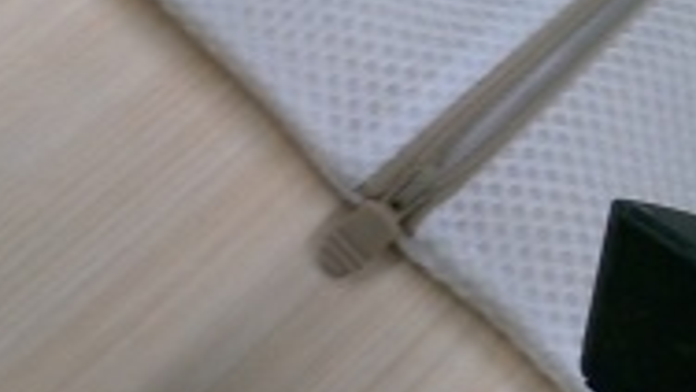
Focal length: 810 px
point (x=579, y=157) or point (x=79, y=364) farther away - Point (x=579, y=157).
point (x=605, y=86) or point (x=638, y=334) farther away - Point (x=605, y=86).
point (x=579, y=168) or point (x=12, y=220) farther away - Point (x=579, y=168).
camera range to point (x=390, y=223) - 18 cm.
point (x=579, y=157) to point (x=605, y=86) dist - 2 cm.
